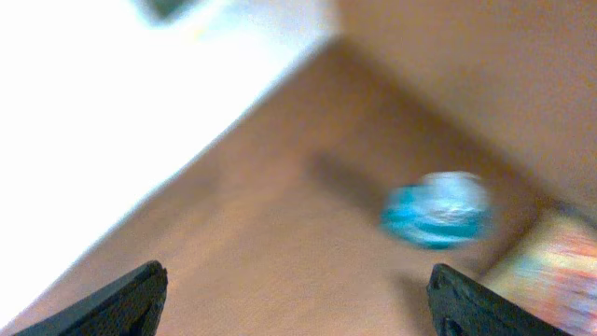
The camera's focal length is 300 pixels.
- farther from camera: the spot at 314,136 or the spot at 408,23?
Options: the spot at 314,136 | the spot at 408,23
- the spot at 314,136
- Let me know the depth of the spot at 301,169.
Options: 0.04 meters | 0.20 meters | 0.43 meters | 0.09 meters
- 0.43 meters
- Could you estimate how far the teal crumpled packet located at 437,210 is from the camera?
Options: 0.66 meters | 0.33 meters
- 0.33 meters
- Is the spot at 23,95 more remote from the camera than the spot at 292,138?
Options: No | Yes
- No
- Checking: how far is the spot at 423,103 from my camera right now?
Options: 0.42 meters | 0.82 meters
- 0.42 meters
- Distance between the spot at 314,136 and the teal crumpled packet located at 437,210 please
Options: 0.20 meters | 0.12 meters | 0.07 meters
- 0.20 meters
